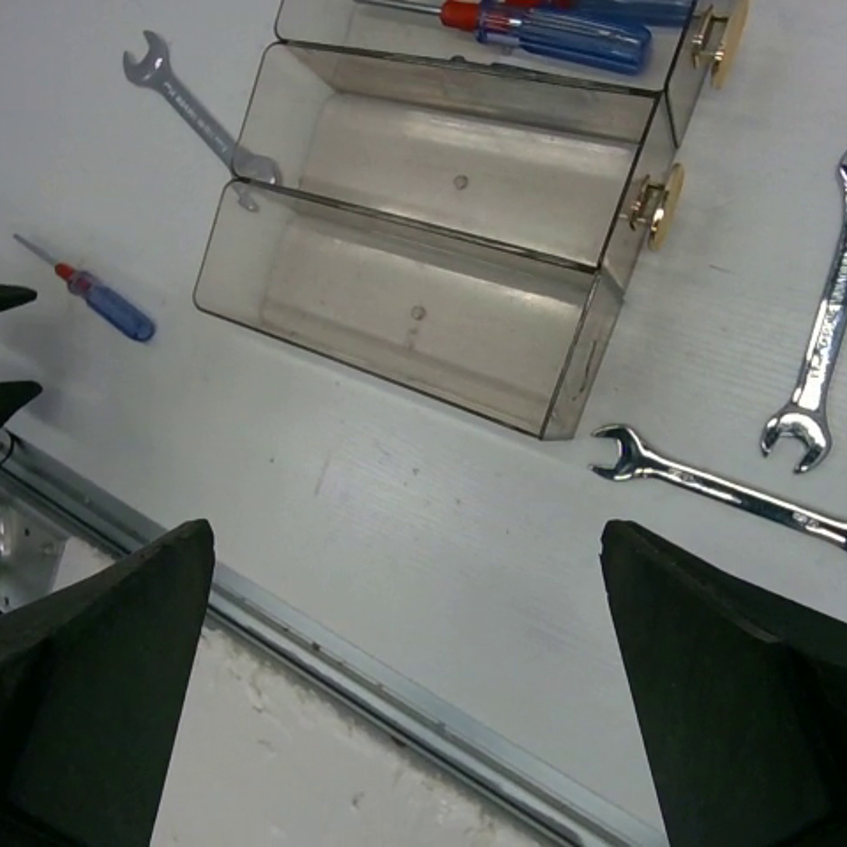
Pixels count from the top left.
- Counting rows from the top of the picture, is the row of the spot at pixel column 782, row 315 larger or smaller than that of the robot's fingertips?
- Smaller.
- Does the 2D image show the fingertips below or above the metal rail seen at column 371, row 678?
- Above.
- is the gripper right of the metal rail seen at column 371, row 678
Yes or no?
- Yes.
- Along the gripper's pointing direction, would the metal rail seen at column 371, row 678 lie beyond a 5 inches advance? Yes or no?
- No.
